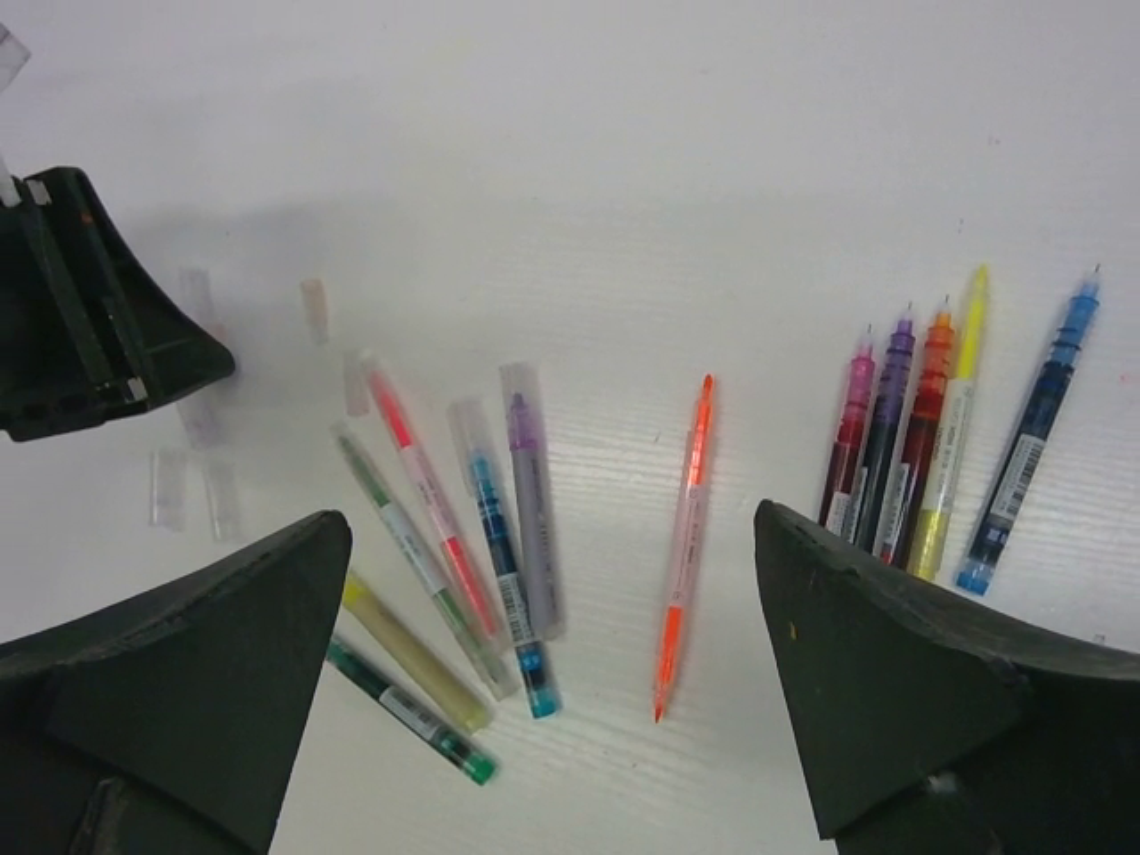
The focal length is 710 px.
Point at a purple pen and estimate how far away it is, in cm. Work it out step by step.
Position in the image: (521, 382)
Edge pixels: (518, 363), (548, 638)
Span in pixels = sqrt((548 - 518)^2 + (638 - 363)^2) = 277 px
Real span ≈ 12.0 cm
Distance from the camera = focal length * real span / span in pixels = 710 * 12.0 / 277 = 30.8 cm
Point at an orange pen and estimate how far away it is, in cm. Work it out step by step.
Position in the image: (695, 480)
Edge pixels: (659, 720), (712, 377)
Span in pixels = sqrt((712 - 659)^2 + (720 - 377)^2) = 347 px
Real span ≈ 13.7 cm
Distance from the camera = focal length * real span / span in pixels = 710 * 13.7 / 347 = 28.0 cm
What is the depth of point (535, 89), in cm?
34.1
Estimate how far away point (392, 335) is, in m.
0.345
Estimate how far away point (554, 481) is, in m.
0.304
